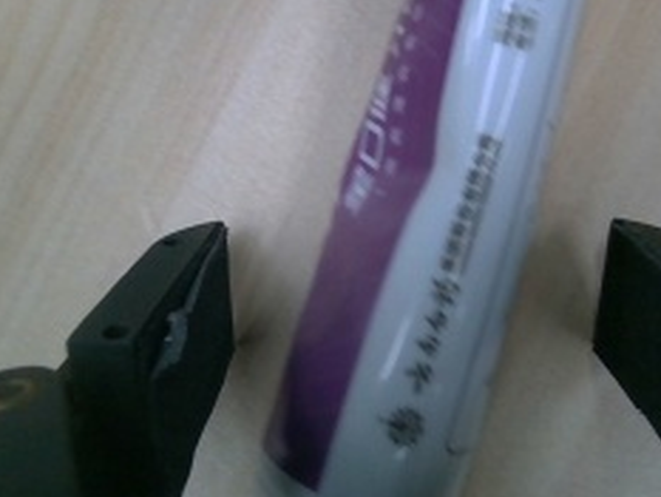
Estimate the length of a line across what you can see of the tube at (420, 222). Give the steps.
True size ≈ 2.7 cm
Opposite edges: (337, 199), (523, 252)
Apparent size = √((523 − 337)² + (252 − 199)²) = 193 px
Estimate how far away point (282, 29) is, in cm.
11.5
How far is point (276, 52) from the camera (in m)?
0.115
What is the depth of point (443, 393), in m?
0.079
